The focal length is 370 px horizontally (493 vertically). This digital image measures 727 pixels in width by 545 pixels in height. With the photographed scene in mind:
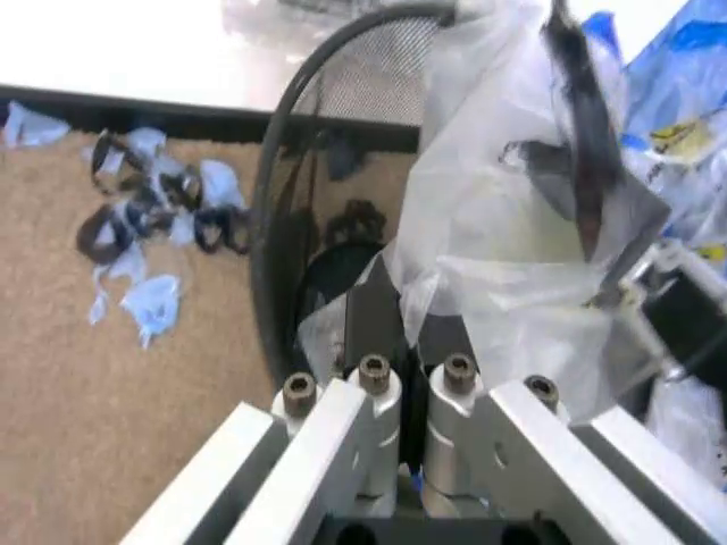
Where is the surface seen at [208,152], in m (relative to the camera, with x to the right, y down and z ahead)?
(-0.217, -0.132, 0.526)

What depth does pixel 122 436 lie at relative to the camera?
15.87 inches

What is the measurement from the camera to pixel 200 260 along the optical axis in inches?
19.11

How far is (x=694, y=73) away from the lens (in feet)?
2.307

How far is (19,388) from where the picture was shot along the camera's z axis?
1.259ft

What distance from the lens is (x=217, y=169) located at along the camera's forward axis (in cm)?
51.8

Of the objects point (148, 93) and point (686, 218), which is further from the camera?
point (686, 218)

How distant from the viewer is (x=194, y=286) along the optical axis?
47.5 centimetres

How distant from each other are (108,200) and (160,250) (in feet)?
0.258

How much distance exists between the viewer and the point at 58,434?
1.260 ft

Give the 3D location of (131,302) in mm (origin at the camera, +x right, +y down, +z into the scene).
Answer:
(-276, 24, 442)

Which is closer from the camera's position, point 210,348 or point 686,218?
point 210,348

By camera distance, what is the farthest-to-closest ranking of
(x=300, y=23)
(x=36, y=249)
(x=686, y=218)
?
(x=686, y=218) → (x=36, y=249) → (x=300, y=23)

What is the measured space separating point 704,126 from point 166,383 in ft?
3.174

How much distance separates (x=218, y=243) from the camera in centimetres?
49.9

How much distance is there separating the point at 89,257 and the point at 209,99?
0.208 metres

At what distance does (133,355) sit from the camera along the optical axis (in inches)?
16.88

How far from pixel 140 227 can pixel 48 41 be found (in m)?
0.168

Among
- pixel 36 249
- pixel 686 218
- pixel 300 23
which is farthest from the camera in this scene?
pixel 686 218

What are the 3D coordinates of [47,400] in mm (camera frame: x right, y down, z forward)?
(-333, 99, 389)

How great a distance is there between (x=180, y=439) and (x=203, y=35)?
0.347 m

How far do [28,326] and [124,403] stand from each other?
4.67 inches

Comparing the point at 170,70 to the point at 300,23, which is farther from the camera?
the point at 170,70
